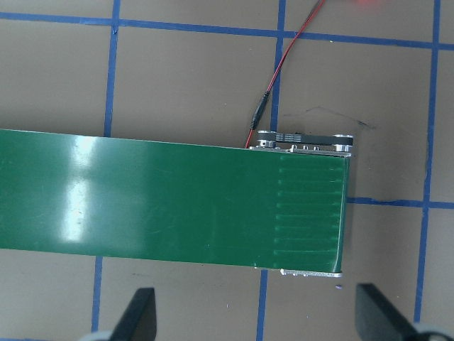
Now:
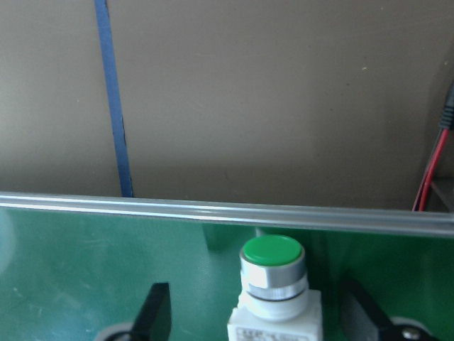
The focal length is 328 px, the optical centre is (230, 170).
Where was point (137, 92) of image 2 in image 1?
[123, 98]
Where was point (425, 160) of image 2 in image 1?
[245, 142]
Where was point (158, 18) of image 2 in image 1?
[140, 68]
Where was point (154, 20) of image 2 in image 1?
[138, 68]
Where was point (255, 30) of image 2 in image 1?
[184, 82]
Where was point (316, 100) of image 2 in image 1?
[206, 113]
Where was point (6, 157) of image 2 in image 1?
[24, 123]
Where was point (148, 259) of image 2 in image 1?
[131, 163]
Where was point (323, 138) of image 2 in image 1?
[208, 129]
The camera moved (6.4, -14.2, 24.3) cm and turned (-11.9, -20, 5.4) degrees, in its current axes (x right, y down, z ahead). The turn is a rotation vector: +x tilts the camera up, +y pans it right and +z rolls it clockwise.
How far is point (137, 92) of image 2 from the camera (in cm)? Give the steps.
Match in image 1: (123, 98)
Lens distortion: small
Without the rotation = (123, 98) rotated by (11.9, 20, -5.4) degrees = (229, 33)
Parallax in x = 229 - 137 = 92 px
Pixels from centre = 229 - 230 = -1 px
Depth = (focal length * move right - pixels from centre * move ahead) / parallax = (328 * 6.4 - (-1) * 24.3) / 92 = (2099.2 - (-24.3)) / 92 = 2123.5 / 92 = 23.1 cm
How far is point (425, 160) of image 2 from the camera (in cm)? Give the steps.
Match in image 1: (245, 142)
Lens distortion: small
Without the rotation = (245, 142) rotated by (11.9, 20, -5.4) degrees = (364, 58)
Parallax in y = 58 - 160 = -102 px
Pixels from centre = 58 - 170 = -112 px
Depth = (focal length * move down - pixels from centre * move ahead) / parallax = (328 * (-14.2) - (-112) * 24.3) / (-102) = (-4657.6 - (-2721.6)) / (-102) = -1936 / (-102) = 19.0 cm
